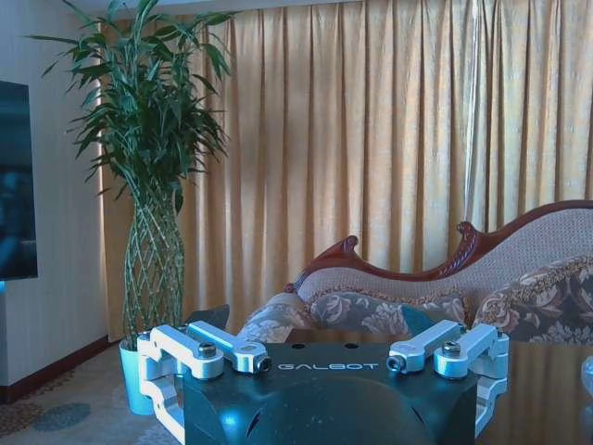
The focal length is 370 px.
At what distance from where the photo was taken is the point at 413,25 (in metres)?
2.278

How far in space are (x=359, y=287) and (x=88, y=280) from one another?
1.920 metres

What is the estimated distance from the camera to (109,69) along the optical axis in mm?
1725

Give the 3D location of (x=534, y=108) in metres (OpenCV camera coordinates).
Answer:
(1.445, -0.733, 2.224)

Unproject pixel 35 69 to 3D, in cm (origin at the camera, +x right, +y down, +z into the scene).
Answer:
(-151.8, -90.9, 209.2)

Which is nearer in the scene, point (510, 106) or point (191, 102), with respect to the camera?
point (191, 102)

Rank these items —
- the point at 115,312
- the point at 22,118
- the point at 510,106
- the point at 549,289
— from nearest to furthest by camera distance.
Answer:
the point at 549,289
the point at 22,118
the point at 510,106
the point at 115,312

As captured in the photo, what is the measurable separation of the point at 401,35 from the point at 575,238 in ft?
5.061

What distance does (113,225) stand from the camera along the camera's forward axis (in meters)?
2.636

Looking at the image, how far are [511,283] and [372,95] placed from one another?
139.7 centimetres

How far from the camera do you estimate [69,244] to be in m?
2.351

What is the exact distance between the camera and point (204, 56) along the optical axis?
247.7 centimetres

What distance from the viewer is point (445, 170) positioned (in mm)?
2268

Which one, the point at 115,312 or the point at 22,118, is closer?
the point at 22,118

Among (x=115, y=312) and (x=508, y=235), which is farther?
(x=115, y=312)

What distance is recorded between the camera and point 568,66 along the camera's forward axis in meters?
2.186

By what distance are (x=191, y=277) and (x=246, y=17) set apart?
71.60 inches

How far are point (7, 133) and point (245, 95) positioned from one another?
1.339 meters

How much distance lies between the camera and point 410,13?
7.469ft

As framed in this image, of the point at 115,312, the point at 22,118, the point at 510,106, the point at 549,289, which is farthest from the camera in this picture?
the point at 115,312

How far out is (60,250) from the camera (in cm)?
228.6

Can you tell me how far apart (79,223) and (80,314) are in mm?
612

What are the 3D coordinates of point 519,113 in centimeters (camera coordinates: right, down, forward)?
(136.2, -70.2, 223.7)
